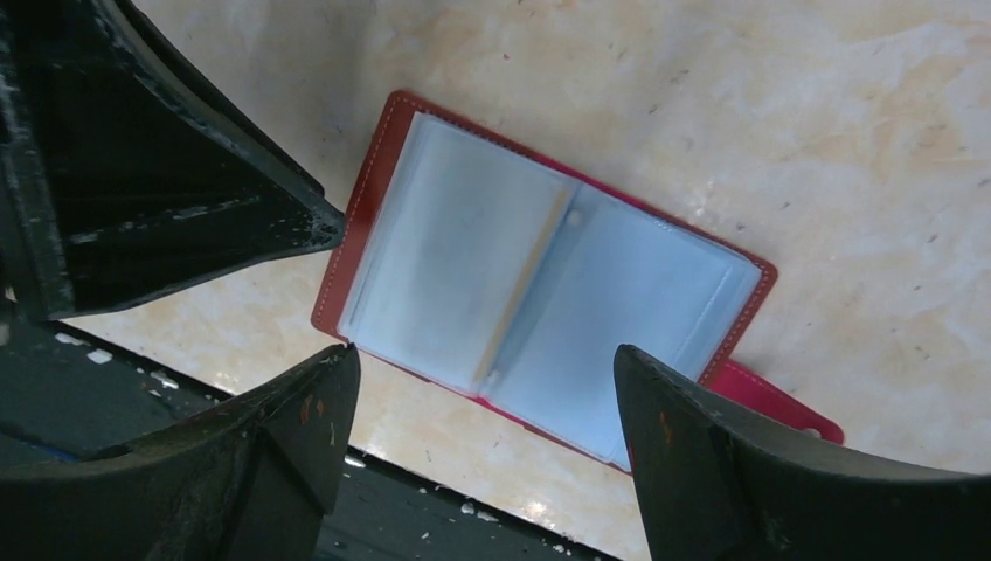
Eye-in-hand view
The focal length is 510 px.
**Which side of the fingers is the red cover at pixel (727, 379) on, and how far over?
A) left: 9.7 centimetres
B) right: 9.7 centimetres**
B

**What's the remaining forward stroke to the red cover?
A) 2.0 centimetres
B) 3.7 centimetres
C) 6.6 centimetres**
A

